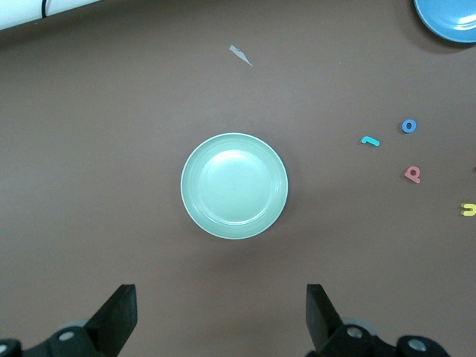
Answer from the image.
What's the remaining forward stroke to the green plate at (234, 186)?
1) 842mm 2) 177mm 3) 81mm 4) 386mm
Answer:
4
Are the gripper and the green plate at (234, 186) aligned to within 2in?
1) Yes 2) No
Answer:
1
